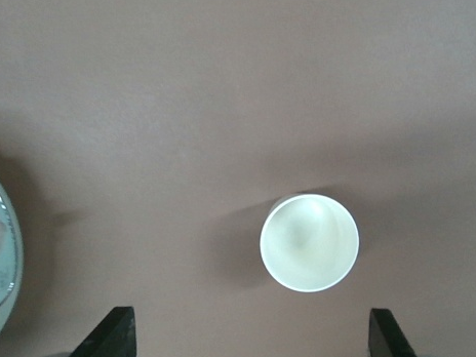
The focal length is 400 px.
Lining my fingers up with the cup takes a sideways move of 1.6 inches right.
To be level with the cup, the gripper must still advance 8.7 inches.
